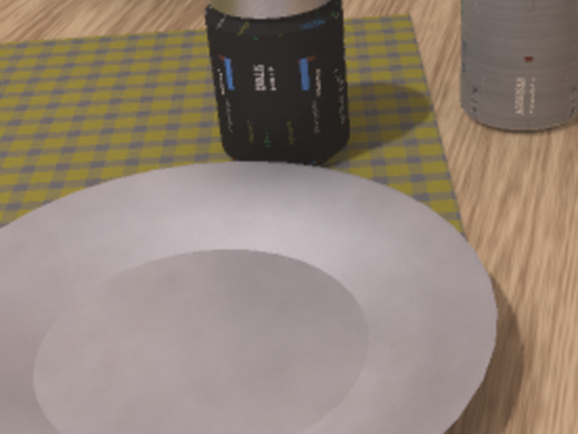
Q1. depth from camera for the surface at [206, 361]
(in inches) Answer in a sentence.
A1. The surface at [206, 361] lies at roughly 16.4 inches from the camera.

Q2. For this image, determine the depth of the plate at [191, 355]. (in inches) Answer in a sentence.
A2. In camera coordinates, the plate at [191, 355] has a depth of 16.5 inches.

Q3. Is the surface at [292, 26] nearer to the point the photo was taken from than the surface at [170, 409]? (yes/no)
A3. No

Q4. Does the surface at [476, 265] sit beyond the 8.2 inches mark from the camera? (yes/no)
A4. Yes

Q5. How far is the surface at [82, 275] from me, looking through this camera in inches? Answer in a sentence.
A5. The estimated depth of the surface at [82, 275] from the camera is 18.4 inches.

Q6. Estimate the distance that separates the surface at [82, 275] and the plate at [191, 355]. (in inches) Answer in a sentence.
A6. The direct distance between the surface at [82, 275] and the plate at [191, 355] works out to 2.9 inches.

